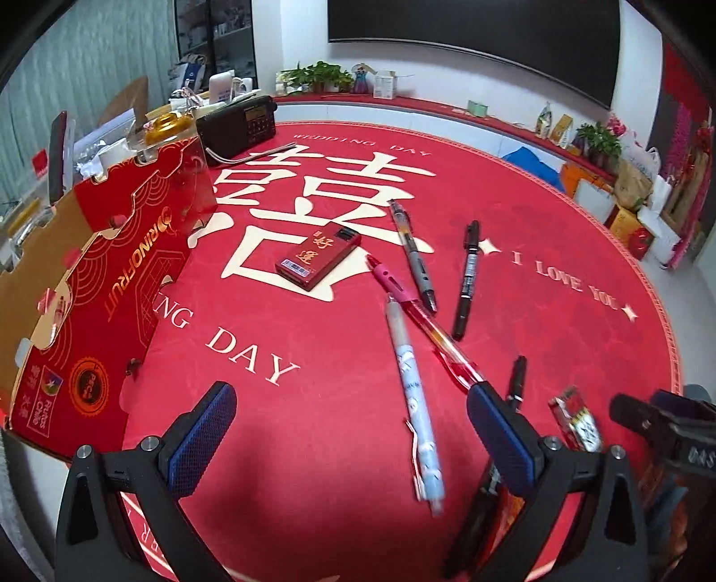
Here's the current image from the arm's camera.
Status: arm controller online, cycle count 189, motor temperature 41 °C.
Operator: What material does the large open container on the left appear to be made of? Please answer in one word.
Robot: Cardboard
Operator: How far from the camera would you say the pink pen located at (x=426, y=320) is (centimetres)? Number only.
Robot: 17.1
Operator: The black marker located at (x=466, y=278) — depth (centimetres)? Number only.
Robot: 19.3
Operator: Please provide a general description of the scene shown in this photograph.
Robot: A round table with a red covering bears several pens, a small dark red packet and an open red box, with the gripper's jaws visible in the foreground. Behind the table are a large dark screen on a white wall, potted plants and assorted household items.
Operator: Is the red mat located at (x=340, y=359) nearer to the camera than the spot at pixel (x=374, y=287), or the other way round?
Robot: red mat located at (x=340, y=359)
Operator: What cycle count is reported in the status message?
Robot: The reported cycle count is 189.
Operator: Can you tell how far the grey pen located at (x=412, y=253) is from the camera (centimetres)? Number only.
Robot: 20.5
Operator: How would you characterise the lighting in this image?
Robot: The scene is lit brightly enough for the objects on the table to be seen clearly.
